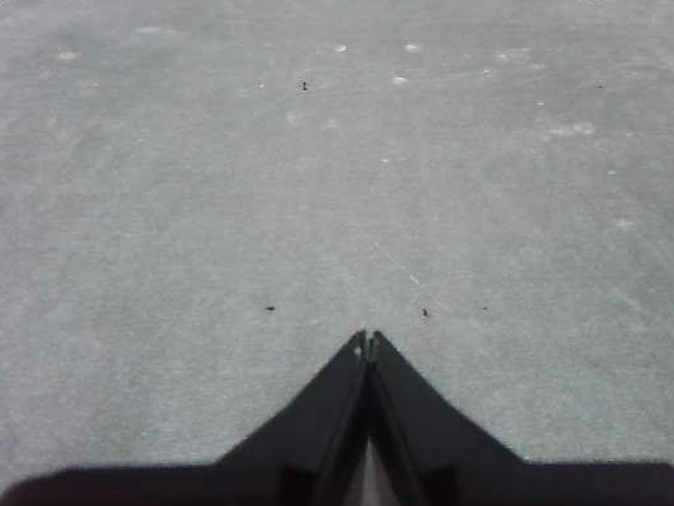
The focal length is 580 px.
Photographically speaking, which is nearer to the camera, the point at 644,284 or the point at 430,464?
the point at 430,464

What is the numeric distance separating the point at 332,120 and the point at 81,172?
0.539 ft

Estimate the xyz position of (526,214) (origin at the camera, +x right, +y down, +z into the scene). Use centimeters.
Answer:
(10.6, -2.1, 32.2)

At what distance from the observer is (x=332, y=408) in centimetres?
9.6

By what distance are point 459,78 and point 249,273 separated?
26.5 centimetres

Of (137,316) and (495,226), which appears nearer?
(137,316)

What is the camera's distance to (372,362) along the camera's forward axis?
0.115 meters

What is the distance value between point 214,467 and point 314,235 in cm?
25.6

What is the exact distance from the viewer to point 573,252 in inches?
11.70

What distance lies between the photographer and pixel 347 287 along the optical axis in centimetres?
28.2

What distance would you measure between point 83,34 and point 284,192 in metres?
0.328

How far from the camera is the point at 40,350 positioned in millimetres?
259

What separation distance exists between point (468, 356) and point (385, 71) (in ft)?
0.967

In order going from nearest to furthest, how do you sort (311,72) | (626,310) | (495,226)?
(626,310)
(495,226)
(311,72)

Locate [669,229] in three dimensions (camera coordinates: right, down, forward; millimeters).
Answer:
(179, -13, 309)

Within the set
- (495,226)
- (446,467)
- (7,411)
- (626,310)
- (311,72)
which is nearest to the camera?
(446,467)

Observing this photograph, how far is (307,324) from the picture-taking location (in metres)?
0.264

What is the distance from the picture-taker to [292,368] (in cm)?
24.6

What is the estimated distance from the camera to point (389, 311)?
26.9 cm

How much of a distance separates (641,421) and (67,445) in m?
0.214

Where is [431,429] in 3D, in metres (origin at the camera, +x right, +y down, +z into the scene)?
(0.014, 0.026, 0.088)

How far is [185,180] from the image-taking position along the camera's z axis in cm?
35.7
